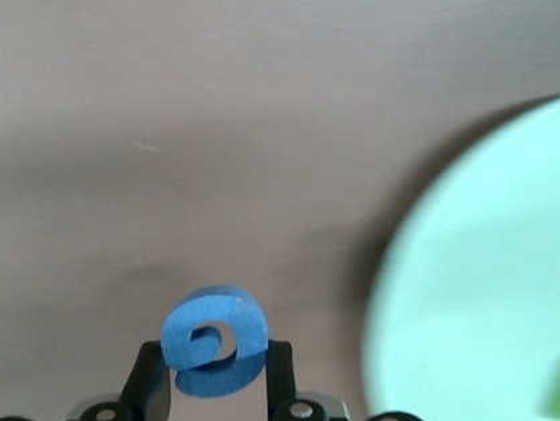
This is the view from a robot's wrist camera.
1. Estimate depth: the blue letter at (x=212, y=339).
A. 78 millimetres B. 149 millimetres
B.
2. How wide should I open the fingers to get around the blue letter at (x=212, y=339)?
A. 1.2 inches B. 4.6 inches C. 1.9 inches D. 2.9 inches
A.
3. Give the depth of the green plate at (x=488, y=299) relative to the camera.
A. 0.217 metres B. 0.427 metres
A.
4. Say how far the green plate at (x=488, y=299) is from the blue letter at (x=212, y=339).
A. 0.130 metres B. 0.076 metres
A.
